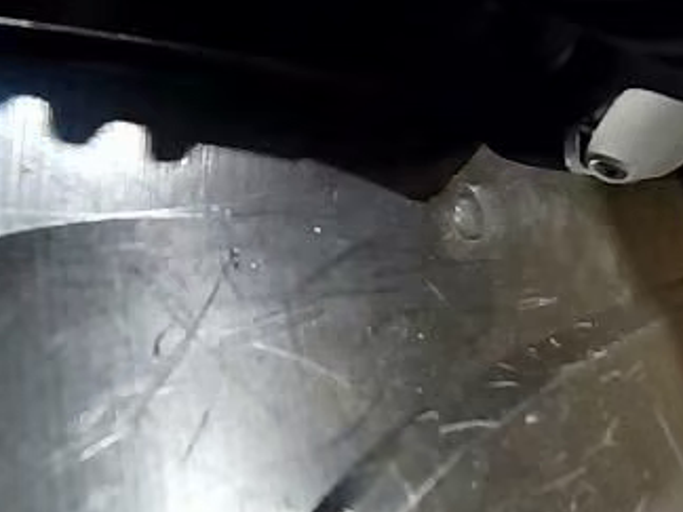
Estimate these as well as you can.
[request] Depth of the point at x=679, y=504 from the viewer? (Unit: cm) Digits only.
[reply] 15.2
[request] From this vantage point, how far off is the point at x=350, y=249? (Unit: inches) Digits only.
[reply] 4.5
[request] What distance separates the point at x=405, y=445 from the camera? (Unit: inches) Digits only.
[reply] 4.2
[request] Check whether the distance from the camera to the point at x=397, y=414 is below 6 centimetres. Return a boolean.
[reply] false
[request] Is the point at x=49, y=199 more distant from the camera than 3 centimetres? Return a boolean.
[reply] true
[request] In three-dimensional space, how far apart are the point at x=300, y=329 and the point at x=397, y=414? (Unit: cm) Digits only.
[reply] 2.1
